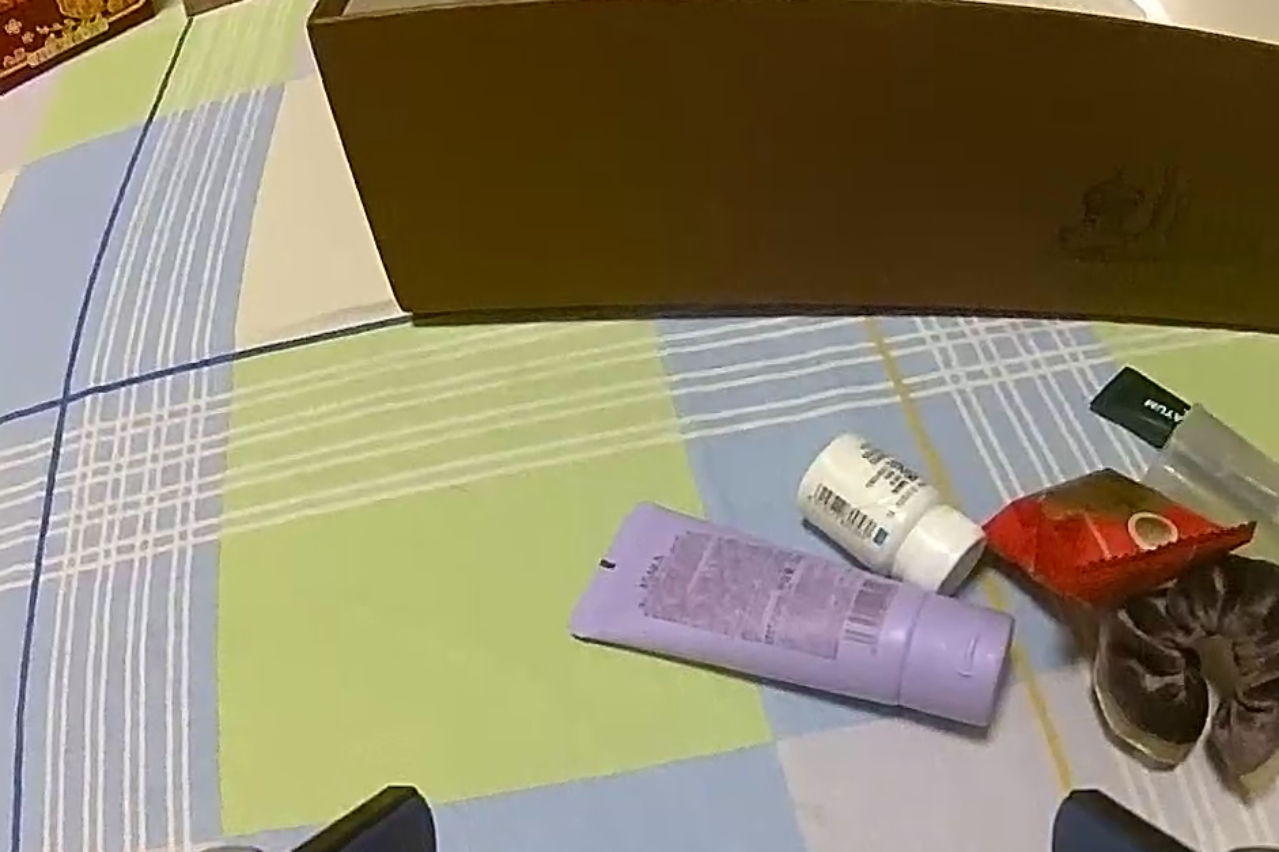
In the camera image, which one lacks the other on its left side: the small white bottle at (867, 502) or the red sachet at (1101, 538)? The small white bottle.
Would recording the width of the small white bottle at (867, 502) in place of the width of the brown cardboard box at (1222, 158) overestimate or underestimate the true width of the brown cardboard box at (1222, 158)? Underestimate.
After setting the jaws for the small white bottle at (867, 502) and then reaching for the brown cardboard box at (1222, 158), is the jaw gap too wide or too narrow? Too narrow.
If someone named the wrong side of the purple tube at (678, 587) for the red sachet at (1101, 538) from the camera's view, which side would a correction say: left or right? Right.
